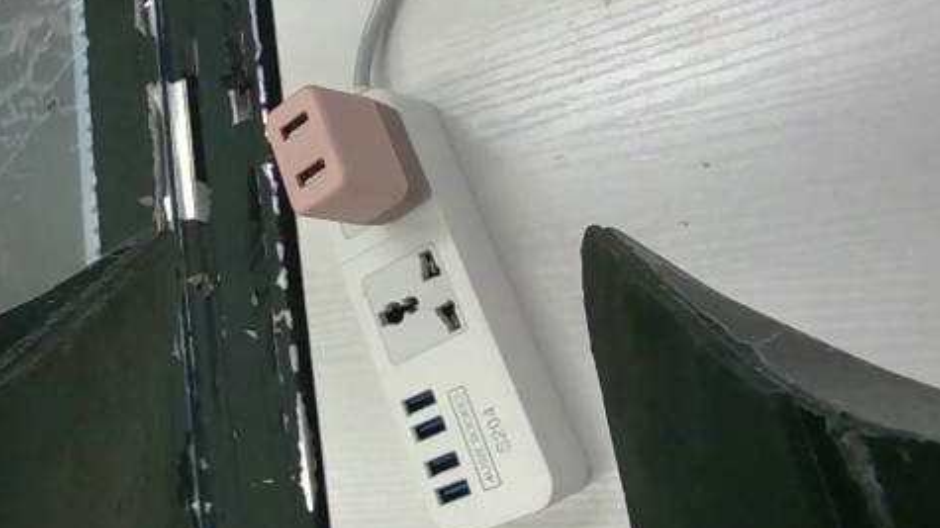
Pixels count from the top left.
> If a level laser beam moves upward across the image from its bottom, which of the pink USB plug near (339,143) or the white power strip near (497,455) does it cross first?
the white power strip
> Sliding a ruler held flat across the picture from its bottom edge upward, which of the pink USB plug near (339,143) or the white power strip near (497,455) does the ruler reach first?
the white power strip
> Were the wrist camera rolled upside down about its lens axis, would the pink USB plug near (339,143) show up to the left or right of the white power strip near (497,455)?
right
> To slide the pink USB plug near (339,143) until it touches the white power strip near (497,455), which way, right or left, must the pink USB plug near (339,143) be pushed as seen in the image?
right
